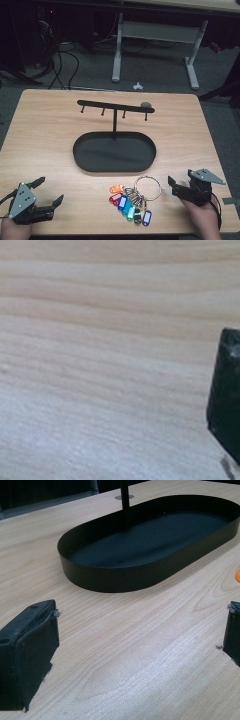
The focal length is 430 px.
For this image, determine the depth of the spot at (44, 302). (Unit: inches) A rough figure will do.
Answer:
7
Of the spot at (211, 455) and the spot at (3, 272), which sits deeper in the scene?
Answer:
spot at (3, 272)
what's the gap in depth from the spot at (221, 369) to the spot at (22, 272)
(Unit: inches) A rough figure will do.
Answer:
3
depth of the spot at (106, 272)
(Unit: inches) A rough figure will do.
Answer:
7
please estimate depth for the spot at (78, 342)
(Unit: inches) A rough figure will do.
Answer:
6
